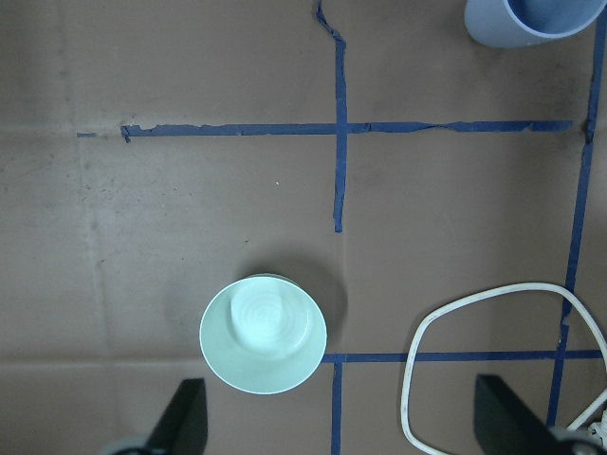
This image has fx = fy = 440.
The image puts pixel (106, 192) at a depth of 42.5 cm.
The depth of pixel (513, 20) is 29.9 cm.
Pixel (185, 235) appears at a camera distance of 43.5 cm.
